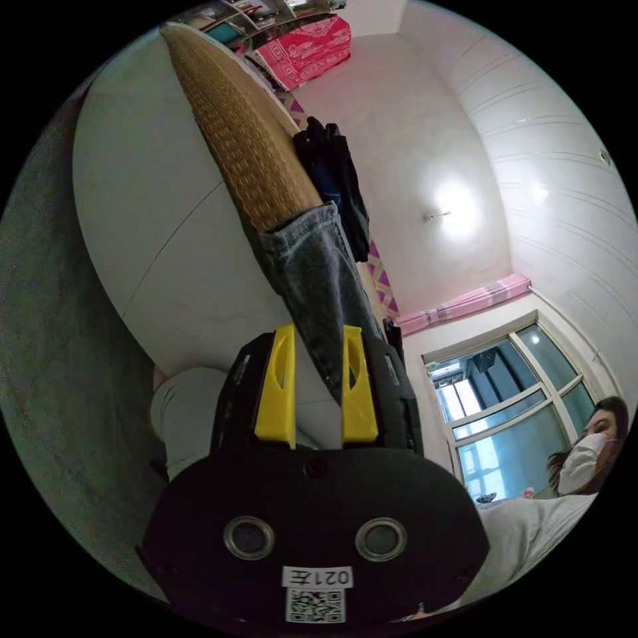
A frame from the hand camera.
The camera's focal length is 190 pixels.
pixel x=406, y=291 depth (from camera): 2.40 m
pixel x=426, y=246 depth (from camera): 1.97 m
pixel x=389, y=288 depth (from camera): 2.45 m
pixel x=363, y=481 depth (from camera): 0.04 m
